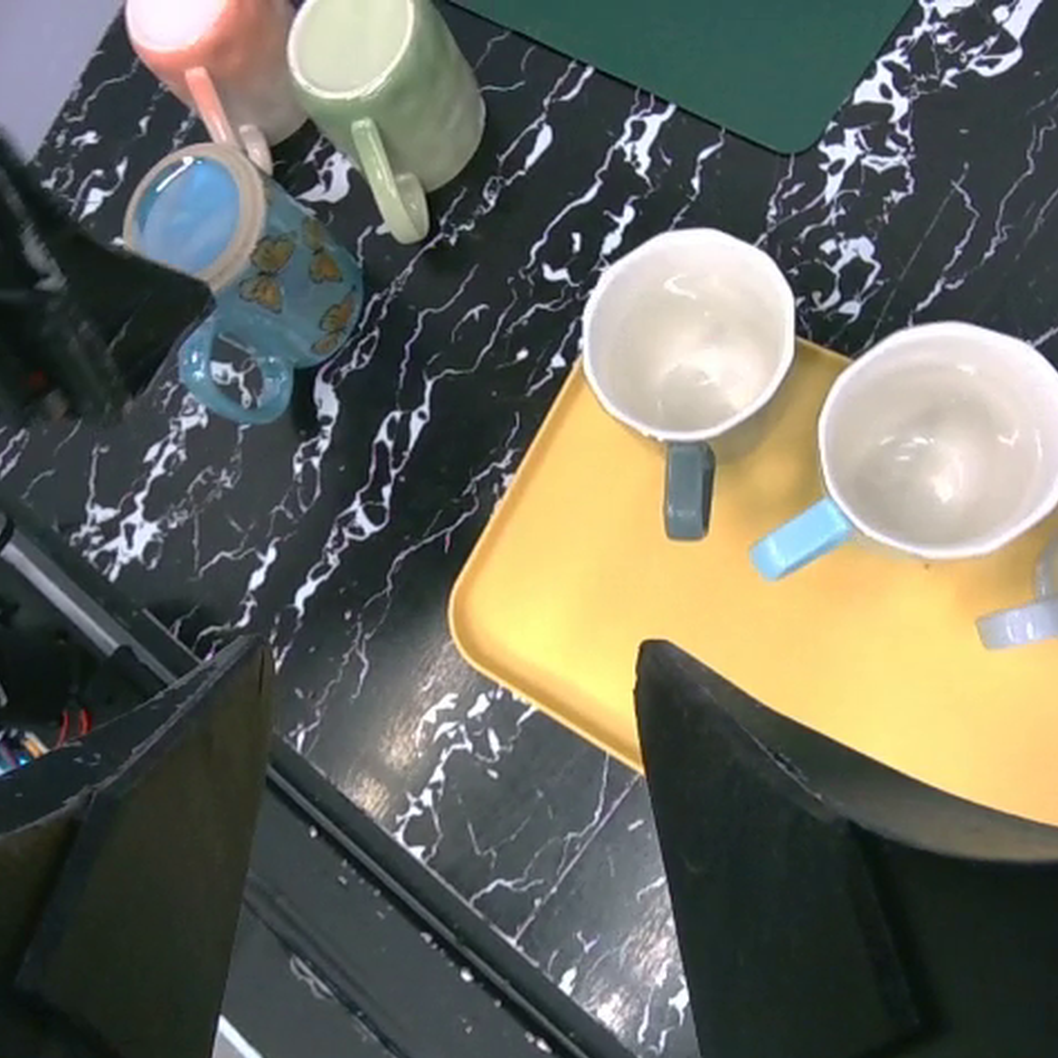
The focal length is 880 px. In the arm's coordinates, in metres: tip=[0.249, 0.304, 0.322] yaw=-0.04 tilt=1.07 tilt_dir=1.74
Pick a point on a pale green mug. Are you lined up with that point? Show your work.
Pale green mug: at (390, 77)
Going straight down, the gripper lands at: (682, 680)
Error right in the picture ≈ -0.115 m
Error up in the picture ≈ 0.293 m
Picture right, in the arm's axes = (cos(yaw), sin(yaw)) = (cos(-0.04), sin(-0.04)) = (0.999, -0.040)
Picture up, in the arm's axes = (-sin(yaw), cos(yaw)) = (0.040, 0.999)
Move = error right × picture right + error up × picture up = -0.115 × (0.999, -0.040) + 0.293 × (0.040, 0.999) = (-0.103, 0.297) m
Target = tip + move = (0.249, 0.304) + (-0.103, 0.297) = (0.146, 0.601) m
Length of the move = √((-0.103)² + 0.297²) = 0.314 m
Lined up (within 0.02 m)? 0.314 ≥ 0.02, so no
